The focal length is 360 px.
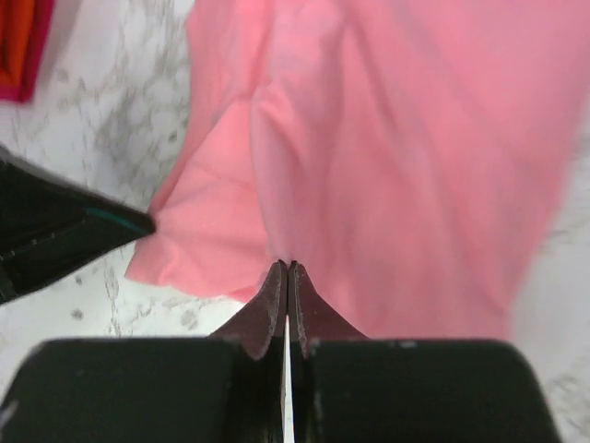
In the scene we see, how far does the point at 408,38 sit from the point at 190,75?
14.5 cm

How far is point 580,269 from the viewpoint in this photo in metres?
0.190

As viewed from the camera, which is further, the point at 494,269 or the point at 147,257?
the point at 147,257

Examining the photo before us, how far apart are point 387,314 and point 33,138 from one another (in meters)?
0.295

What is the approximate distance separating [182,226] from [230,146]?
61 mm

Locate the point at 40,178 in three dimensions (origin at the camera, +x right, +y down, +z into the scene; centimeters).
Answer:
(-12.2, -2.1, 17.2)

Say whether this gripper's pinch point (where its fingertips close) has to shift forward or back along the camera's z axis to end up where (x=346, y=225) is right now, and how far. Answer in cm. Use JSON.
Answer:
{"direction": "forward", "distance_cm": 6.6}

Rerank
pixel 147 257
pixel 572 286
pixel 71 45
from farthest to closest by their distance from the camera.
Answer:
1. pixel 71 45
2. pixel 147 257
3. pixel 572 286

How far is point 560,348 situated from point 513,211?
0.076 metres

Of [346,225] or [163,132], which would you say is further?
[163,132]

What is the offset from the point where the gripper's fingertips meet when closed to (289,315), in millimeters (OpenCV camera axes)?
(1, 4, -54)

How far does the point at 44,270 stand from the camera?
7.31 inches

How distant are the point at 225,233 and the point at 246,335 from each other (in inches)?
6.26

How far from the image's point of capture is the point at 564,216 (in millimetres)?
193

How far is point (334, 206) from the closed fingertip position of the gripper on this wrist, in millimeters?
78

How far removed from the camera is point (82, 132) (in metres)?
0.271

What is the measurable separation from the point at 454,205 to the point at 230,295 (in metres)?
0.148

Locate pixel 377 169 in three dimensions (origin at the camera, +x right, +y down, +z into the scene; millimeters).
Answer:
(51, -32, 216)

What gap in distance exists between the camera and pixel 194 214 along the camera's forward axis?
23.6 cm

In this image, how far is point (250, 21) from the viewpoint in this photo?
0.784 feet

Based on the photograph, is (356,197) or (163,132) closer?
(356,197)

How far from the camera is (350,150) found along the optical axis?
0.220 metres

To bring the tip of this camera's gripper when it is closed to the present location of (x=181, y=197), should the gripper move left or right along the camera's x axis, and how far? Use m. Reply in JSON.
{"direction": "left", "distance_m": 0.072}

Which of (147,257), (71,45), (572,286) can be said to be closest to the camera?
(572,286)

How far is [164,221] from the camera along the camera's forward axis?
0.776ft

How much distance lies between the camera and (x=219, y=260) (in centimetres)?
23.4

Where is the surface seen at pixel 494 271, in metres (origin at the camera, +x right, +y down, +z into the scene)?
(0.112, 0.027, 0.198)
